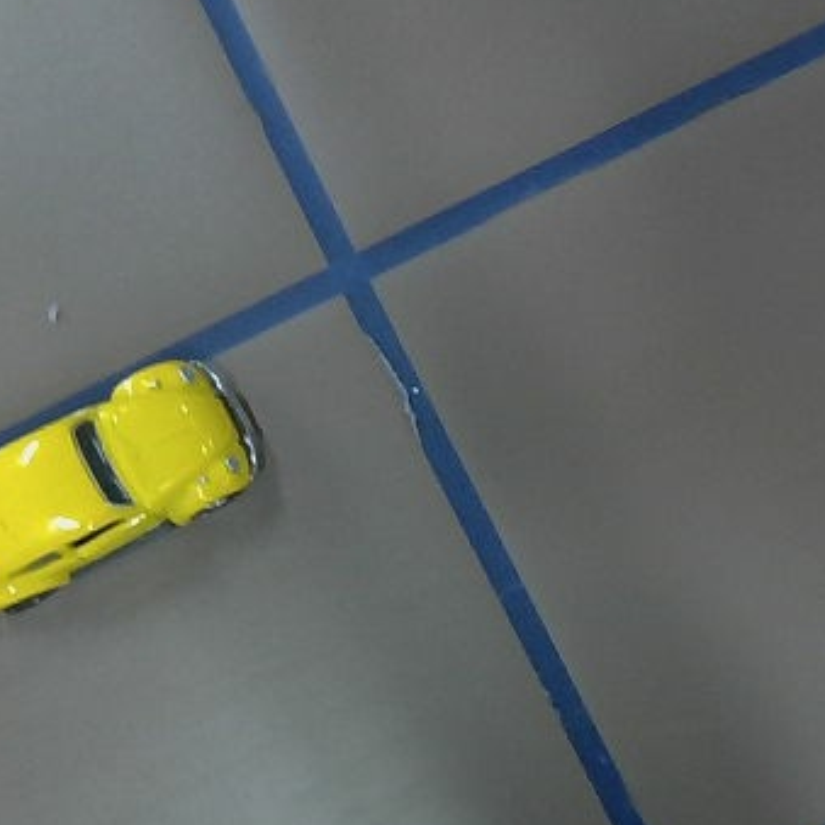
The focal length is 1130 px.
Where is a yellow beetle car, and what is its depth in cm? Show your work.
Location: (3, 531)
Edges: (51, 425), (115, 548)
Size in pixels = √((115 − 51)² + (548 − 425)²) = 139 px
Real size ≈ 4.3 cm
Distance = focal length × real size ÷ size in pixels = 1130 × 4.3 ÷ 139 = 35.0 cm
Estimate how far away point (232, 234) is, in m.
0.38
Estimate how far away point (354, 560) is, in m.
0.38
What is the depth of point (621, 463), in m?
0.38
